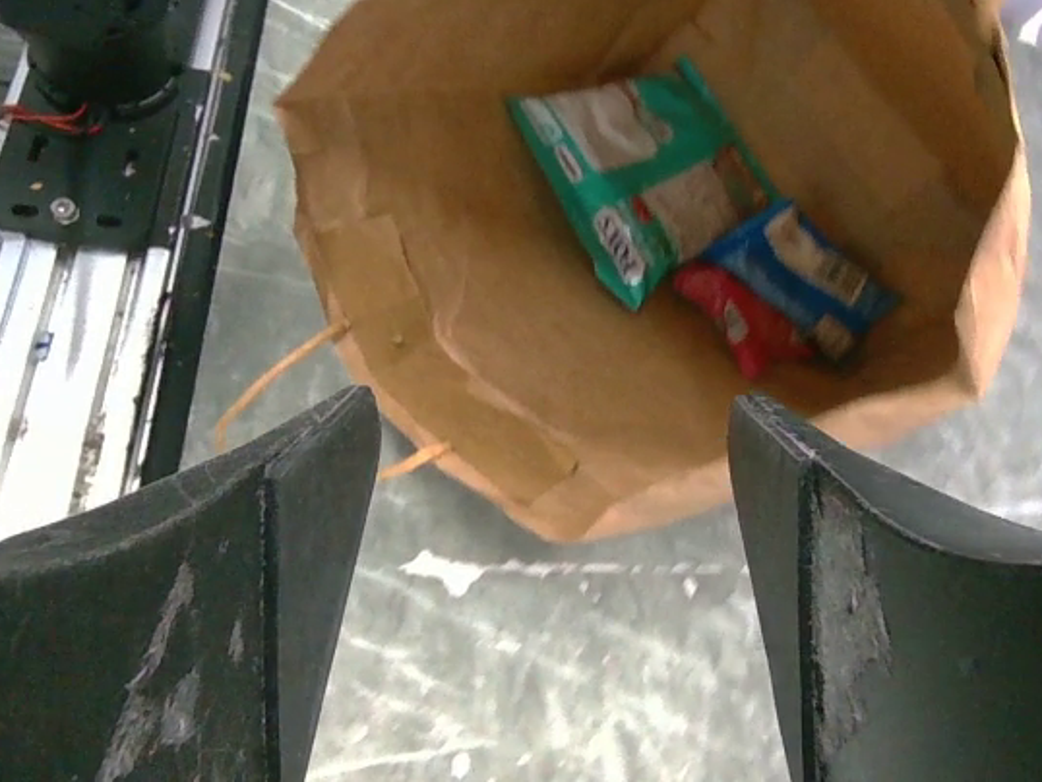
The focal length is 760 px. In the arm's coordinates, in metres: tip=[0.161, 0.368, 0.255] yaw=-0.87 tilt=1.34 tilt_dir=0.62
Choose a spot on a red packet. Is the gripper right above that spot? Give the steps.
Red packet: pixel (740, 324)
Going straight down, the gripper lands at: (400, 558)
Error right in the picture ≈ 0.177 m
Error up in the picture ≈ 0.135 m
Picture right, in the arm's axes = (cos(yaw), sin(yaw)) = (cos(-0.87), sin(-0.87)) = (0.645, -0.764)
Picture up, in the arm's axes = (-sin(yaw), cos(yaw)) = (0.764, 0.645)
Move = error right × picture right + error up × picture up = 0.177 × (0.645, -0.764) + 0.135 × (0.764, 0.645) = (0.217, -0.048) m
Goal = tip + move = (0.161, 0.368) + (0.217, -0.048) = (0.378, 0.320) m
Length of the move = √(0.217² + (-0.048)²) = 0.222 m
Lined up (within 0.02 m)? 0.222 ≥ 0.02, so no
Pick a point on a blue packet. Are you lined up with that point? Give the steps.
Blue packet: pixel (800, 277)
Going straight down, the gripper lands at: (400, 558)
Error right in the picture ≈ 0.216 m
Error up in the picture ≈ 0.168 m
Picture right, in the arm's axes = (cos(yaw), sin(yaw)) = (cos(-0.87), sin(-0.87)) = (0.645, -0.764)
Picture up, in the arm's axes = (-sin(yaw), cos(yaw)) = (0.764, 0.645)
Move = error right × picture right + error up × picture up = 0.216 × (0.645, -0.764) + 0.168 × (0.764, 0.645) = (0.268, -0.057) m
Goal = tip + move = (0.161, 0.368) + (0.268, -0.057) = (0.429, 0.311) m
Length of the move = √(0.268² + (-0.057)²) = 0.274 m
Lined up (within 0.02 m)? 0.274 ≥ 0.02, so no
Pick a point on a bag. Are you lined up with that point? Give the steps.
Bag: pixel (430, 337)
Going straight down, the gripper lands at: (400, 558)
Error right in the picture ≈ -0.004 m
Error up in the picture ≈ 0.088 m
Picture right, in the arm's axes = (cos(yaw), sin(yaw)) = (cos(-0.87), sin(-0.87)) = (0.645, -0.764)
Picture up, in the arm's axes = (-sin(yaw), cos(yaw)) = (0.764, 0.645)
Move = error right × picture right + error up × picture up = -0.004 × (0.645, -0.764) + 0.088 × (0.764, 0.645) = (0.065, 0.060) m
Goal = tip + move = (0.161, 0.368) + (0.065, 0.060) = (0.226, 0.428) m
Length of the move = √(0.065² + 0.060²) = 0.088 m
Lined up (within 0.02 m)? 0.088 ≥ 0.02, so no
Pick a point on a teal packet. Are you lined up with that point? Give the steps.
Teal packet: pixel (626, 182)
Going straight down, the gripper lands at: (400, 558)
Error right in the picture ≈ 0.102 m
Error up in the picture ≈ 0.209 m
Picture right, in the arm's axes = (cos(yaw), sin(yaw)) = (cos(-0.87), sin(-0.87)) = (0.645, -0.764)
Picture up, in the arm's axes = (-sin(yaw), cos(yaw)) = (0.764, 0.645)
Move = error right × picture right + error up × picture up = 0.102 × (0.645, -0.764) + 0.209 × (0.764, 0.645) = (0.225, 0.057) m
Goal = tip + move = (0.161, 0.368) + (0.225, 0.057) = (0.386, 0.425) m
Length of the move = √(0.225² + 0.057²) = 0.232 m
Lined up (within 0.02 m)? 0.232 ≥ 0.02, so no
